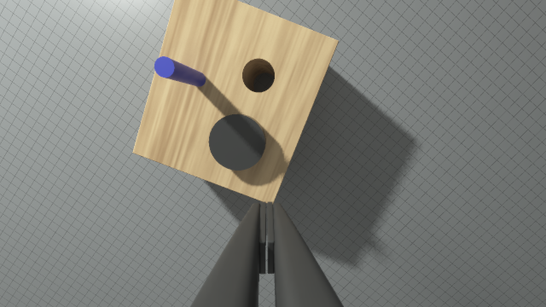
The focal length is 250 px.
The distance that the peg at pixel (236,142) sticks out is 1.2 cm.
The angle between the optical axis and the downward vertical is 10 deg.
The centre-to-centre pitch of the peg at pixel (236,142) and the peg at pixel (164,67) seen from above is 6.0 cm.
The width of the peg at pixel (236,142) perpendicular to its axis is 4.5 cm.
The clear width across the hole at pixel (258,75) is 2.6 cm.
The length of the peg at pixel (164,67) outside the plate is 5.9 cm.
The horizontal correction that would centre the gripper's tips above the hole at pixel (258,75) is 7.7 cm.
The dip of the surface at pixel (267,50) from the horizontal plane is 0 deg.
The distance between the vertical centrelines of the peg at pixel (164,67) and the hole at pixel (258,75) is 4.9 cm.
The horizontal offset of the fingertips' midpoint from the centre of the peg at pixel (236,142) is 3.7 cm.
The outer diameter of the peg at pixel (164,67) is 1.2 cm.
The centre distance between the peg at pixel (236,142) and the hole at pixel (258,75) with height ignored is 5.6 cm.
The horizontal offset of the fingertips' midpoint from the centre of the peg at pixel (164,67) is 9.6 cm.
